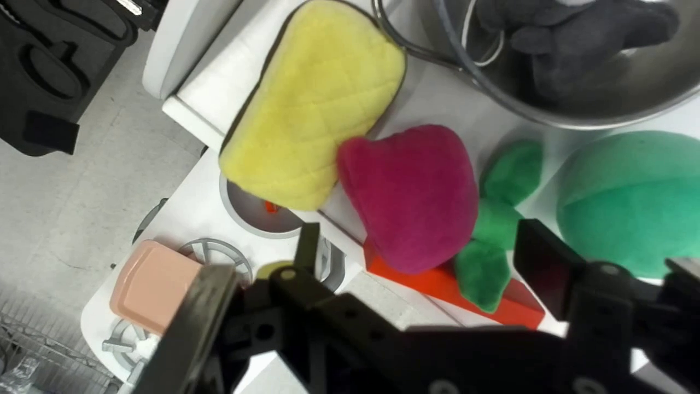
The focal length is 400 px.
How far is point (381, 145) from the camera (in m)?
0.151
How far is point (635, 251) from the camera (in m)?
0.156
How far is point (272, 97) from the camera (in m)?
0.147
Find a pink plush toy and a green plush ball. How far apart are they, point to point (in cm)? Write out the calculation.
Pink plush toy: at (407, 174), depth: about 14.7 cm
Green plush ball: at (628, 204), depth: about 15.3 cm
Offset across the image: about 8.5 cm
Depth offset = 15.3 - 14.7 = 0.6 cm
Total distance = sqrt(offset across the image^2 + depth offset^2) = sqrt(8.5^2 + 0.6^2) = 8.5 cm
